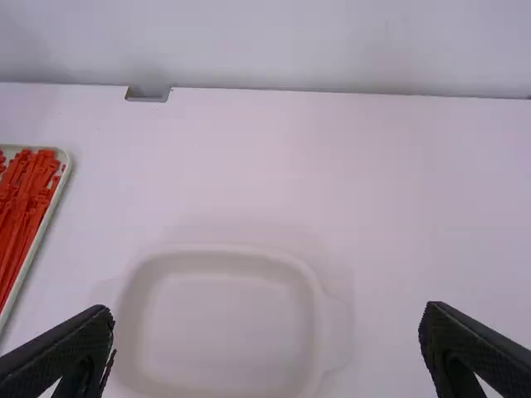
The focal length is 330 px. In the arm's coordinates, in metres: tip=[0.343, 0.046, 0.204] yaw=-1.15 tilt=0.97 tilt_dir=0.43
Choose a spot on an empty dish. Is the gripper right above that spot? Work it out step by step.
Empty dish: pixel (228, 318)
Where the gripper would land: (274, 366)
Offset right in the picture ≈ -0.044 m
Offset up in the picture ≈ 0.043 m
Picture right, in the arm's axes = (cos(yaw), sin(yaw)) = (cos(-1.15), sin(-1.15)) = (0.408, -0.913)
Picture up, in the arm's axes = (-sin(yaw), cos(yaw)) = (0.913, 0.408)
Move = offset right × picture right + offset up × picture up = -0.044 × (0.408, -0.913) + 0.043 × (0.913, 0.408) = (0.021, 0.058) m
New position = tip + move = (0.343, 0.046) + (0.021, 0.058) = (0.364, 0.104) m
Length of the move = √(0.021² + 0.058²) = 0.062 m
Lined up (within 0.02 m)? 0.062 ≥ 0.02, so no
